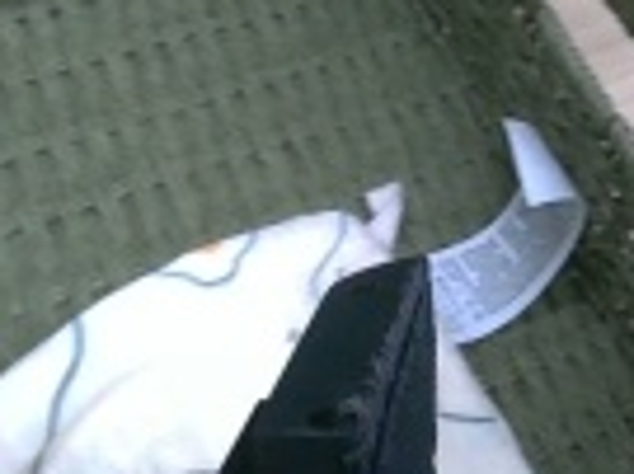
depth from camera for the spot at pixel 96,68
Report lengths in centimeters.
around 33.9 cm

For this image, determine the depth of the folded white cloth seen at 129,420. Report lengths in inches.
around 10.1 in

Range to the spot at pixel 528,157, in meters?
around 0.268 m

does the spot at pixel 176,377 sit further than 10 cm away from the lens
yes

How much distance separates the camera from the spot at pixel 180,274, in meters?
around 0.271 m

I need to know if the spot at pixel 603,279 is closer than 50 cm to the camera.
yes

